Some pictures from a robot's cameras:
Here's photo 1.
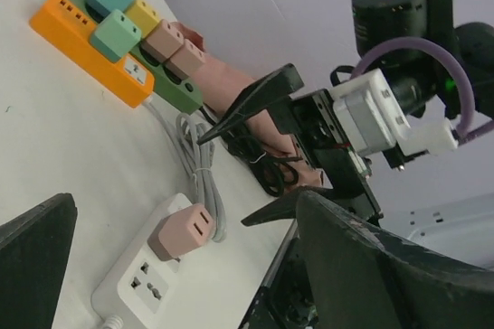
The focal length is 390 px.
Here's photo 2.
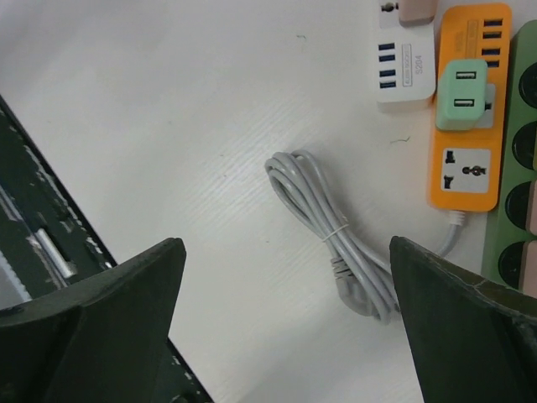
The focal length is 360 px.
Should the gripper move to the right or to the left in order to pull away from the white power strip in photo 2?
left

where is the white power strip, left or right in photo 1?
left

